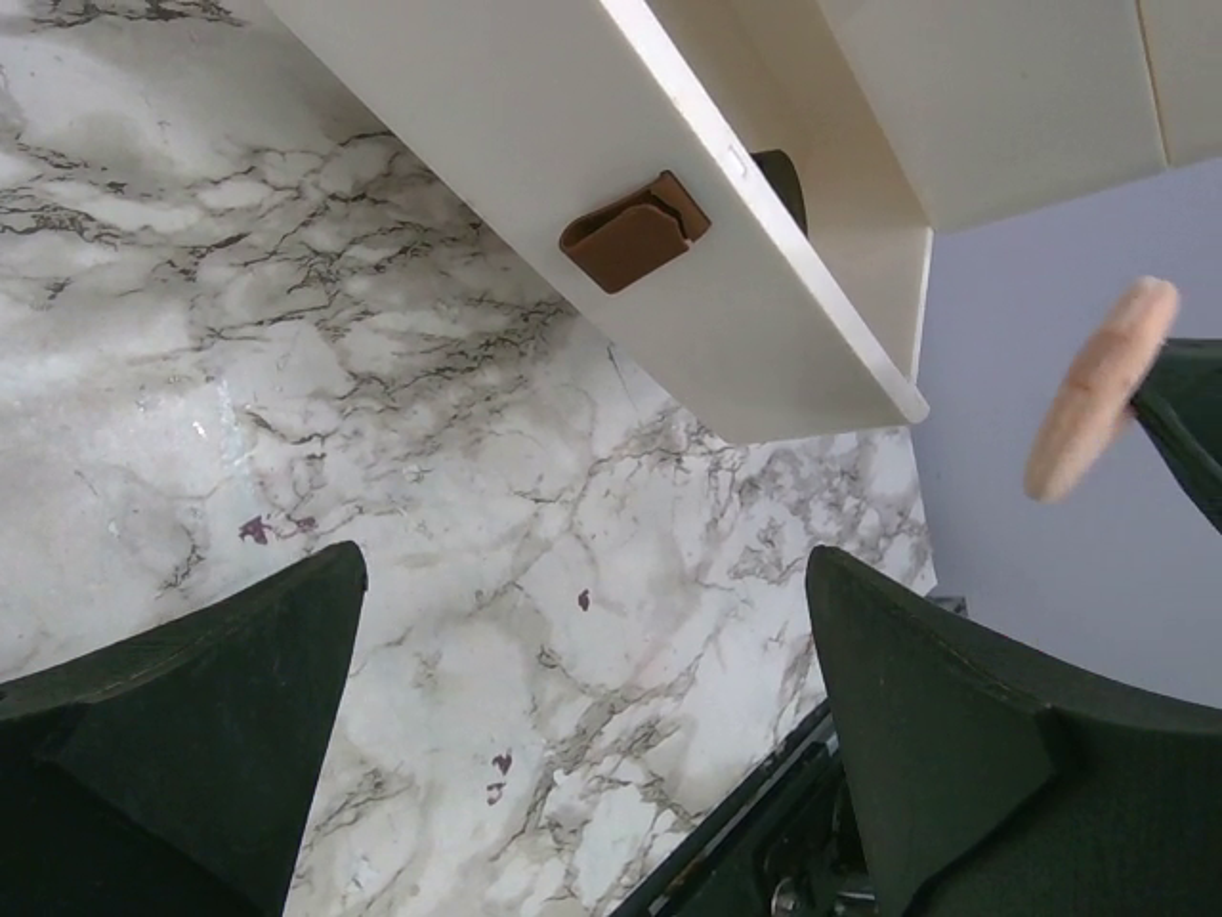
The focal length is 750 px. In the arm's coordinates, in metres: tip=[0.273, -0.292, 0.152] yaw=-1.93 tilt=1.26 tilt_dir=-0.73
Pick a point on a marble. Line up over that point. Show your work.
Marble: at (273, 352)
Spot straight below the gripper: (269, 587)
Offset right in the picture ≈ -0.007 m
Offset up in the picture ≈ 0.076 m
Picture right, in the arm's axes = (cos(yaw), sin(yaw)) = (cos(-1.93), sin(-1.93)) = (-0.352, -0.936)
Picture up, in the arm's axes = (-sin(yaw), cos(yaw)) = (0.936, -0.352)
Move = offset right * picture right + offset up * picture up = -0.007 * (-0.352, -0.936) + 0.076 * (0.936, -0.352) = (0.074, -0.020) m
Target = tip + move = (0.273, -0.292) + (0.074, -0.020) = (0.347, -0.312) m
Length of the move = sqrt(0.074^2 + (-0.020)^2) = 0.077 m
Lined up before moving (within 0.02 m)? 0.077 >= 0.02, so no
